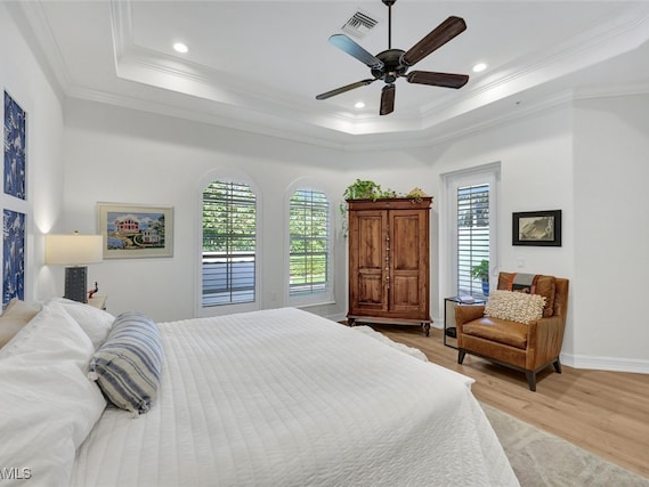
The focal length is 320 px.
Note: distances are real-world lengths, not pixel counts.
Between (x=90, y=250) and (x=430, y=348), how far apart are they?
12.2ft

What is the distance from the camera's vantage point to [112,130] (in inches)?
135

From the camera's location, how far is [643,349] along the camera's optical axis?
10.7 ft

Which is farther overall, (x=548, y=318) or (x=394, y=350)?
(x=548, y=318)

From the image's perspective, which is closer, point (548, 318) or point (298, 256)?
point (548, 318)

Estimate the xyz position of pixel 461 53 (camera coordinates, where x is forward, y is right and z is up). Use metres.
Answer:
(3.18, 1.36, 1.90)

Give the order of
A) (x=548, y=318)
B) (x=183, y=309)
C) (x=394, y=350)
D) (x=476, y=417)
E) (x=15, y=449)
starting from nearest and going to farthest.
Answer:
1. (x=15, y=449)
2. (x=476, y=417)
3. (x=394, y=350)
4. (x=548, y=318)
5. (x=183, y=309)

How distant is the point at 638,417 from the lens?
95.4 inches

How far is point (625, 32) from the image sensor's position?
2710 mm

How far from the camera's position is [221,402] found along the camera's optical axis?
4.10 feet

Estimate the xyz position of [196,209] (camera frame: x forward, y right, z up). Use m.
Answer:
(3.91, -1.60, 0.43)

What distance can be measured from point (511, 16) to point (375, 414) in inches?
127

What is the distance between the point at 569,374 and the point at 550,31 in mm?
3239

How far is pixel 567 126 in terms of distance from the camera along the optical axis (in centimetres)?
344

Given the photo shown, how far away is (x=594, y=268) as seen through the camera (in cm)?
338

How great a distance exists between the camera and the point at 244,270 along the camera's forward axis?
427cm

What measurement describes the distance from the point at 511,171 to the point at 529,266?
1173 millimetres

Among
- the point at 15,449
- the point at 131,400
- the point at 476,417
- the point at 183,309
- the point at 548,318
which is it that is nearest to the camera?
the point at 15,449

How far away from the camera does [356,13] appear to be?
8.41 ft

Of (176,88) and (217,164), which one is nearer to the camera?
(176,88)

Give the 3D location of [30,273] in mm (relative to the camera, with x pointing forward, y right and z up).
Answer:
(2205, -2109, -213)

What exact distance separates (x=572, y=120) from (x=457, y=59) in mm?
1377

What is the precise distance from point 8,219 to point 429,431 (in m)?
2.58
